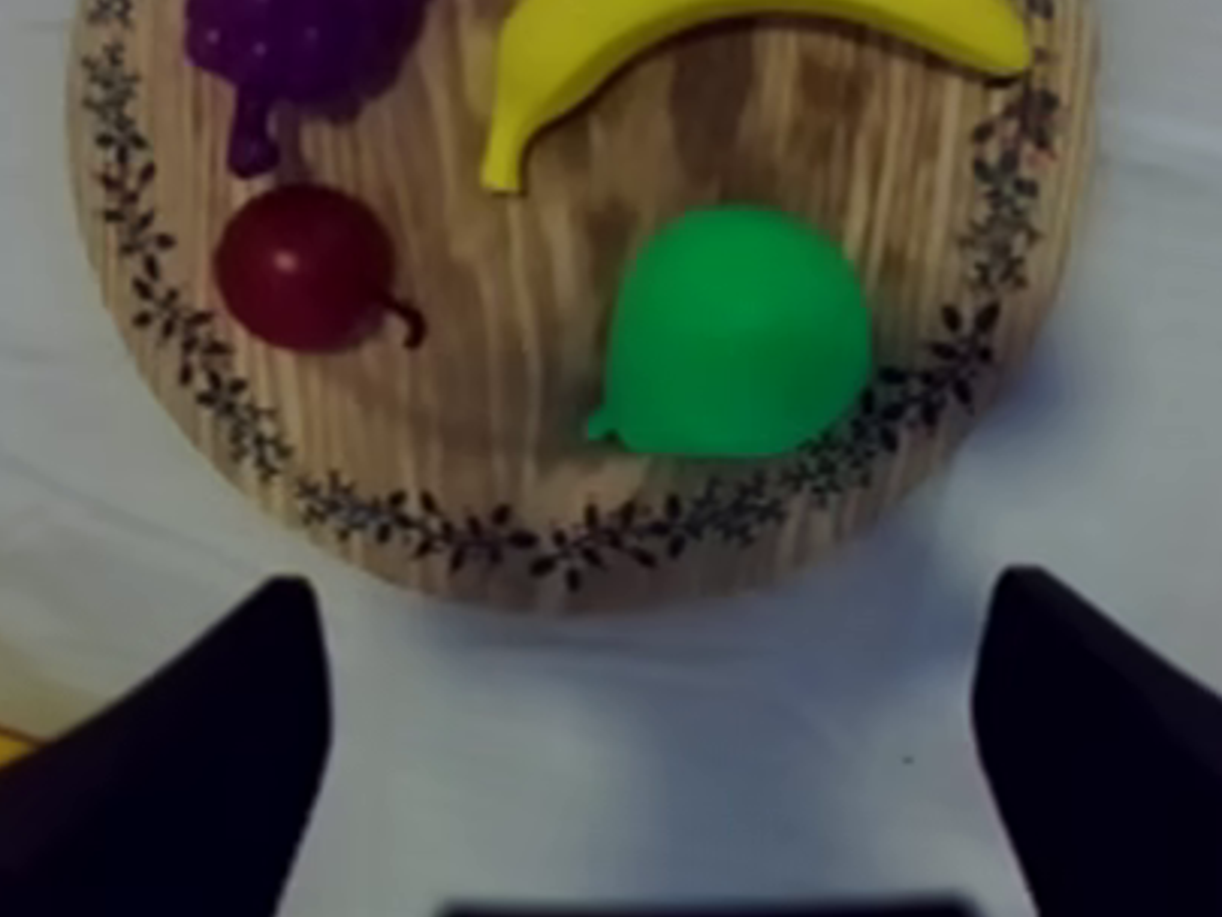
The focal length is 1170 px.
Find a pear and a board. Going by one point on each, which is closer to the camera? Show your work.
Pear: pixel (734, 333), depth ≈ 30.8 cm
Board: pixel (526, 444), depth ≈ 37.8 cm
Depths: 30.8 < 37.8
Closer: pear
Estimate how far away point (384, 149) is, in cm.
36.8
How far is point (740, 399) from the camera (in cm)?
31.7
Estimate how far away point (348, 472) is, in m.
0.386
